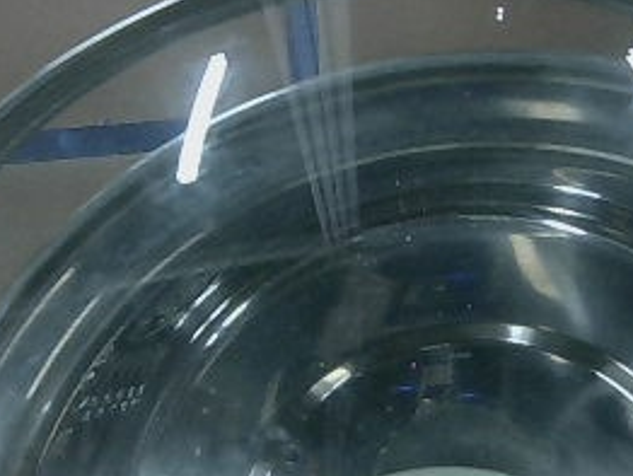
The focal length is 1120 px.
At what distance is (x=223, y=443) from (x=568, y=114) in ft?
0.31

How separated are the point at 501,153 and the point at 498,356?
42mm

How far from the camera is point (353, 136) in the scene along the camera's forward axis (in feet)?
0.71

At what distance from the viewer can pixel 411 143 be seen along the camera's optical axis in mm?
216

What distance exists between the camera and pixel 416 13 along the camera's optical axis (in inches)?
13.21

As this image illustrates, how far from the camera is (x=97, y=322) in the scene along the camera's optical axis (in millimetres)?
222

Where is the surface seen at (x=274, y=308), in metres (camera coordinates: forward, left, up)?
(0.228, 0.009, -0.014)

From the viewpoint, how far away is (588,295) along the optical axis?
223mm

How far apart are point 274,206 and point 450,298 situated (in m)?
0.04

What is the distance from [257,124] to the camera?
0.22 meters

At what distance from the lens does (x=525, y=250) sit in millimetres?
223

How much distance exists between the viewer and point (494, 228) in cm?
22.3

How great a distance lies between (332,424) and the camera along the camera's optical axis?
0.750ft

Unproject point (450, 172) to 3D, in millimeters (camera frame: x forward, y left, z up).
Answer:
(218, -26, 13)

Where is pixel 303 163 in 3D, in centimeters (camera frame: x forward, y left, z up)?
(21.8, 0.3, 1.5)
